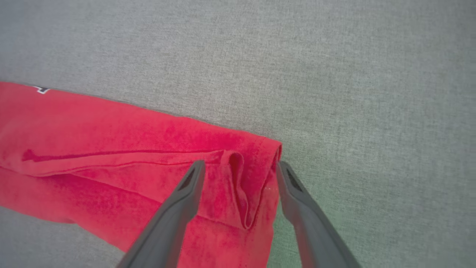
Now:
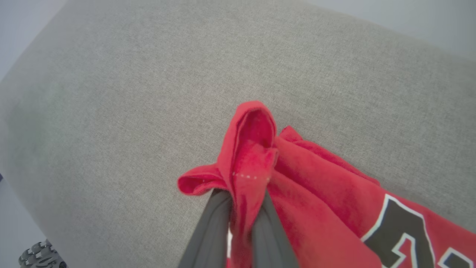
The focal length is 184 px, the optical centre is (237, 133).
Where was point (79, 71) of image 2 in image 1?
out of view
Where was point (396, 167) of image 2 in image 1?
[221, 65]
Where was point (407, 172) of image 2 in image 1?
[231, 66]
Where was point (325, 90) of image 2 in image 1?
[147, 20]
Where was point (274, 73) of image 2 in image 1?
[100, 24]
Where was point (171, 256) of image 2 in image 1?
[41, 238]
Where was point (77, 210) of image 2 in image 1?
out of view
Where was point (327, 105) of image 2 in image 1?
[150, 33]
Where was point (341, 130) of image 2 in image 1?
[164, 51]
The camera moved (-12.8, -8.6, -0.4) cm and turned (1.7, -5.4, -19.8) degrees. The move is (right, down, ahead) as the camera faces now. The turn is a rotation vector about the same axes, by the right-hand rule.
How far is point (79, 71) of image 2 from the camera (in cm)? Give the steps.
Match in image 1: out of view, so can't triangulate
Depth ~ 28.5 cm
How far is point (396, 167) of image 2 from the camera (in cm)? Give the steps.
Match in image 1: (221, 65)
Lens distortion: too large to triangulate
Depth ~ 16.7 cm
